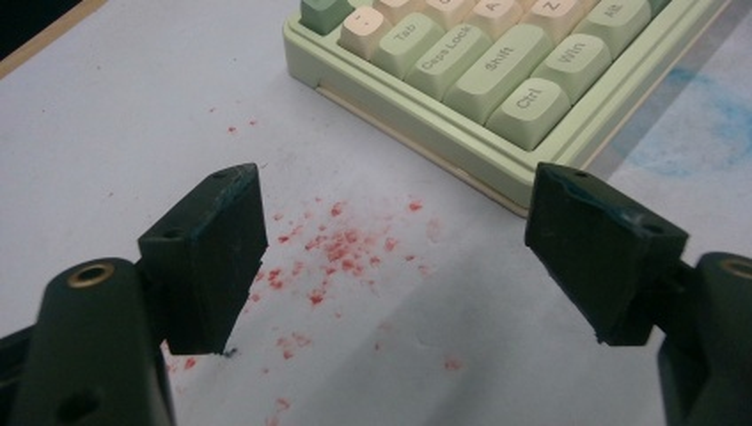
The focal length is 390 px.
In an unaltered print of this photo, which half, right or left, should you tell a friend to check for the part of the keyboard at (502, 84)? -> right
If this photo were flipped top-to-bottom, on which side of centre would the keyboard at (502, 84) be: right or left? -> right
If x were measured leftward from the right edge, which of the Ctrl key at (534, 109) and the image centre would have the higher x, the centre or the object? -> the centre
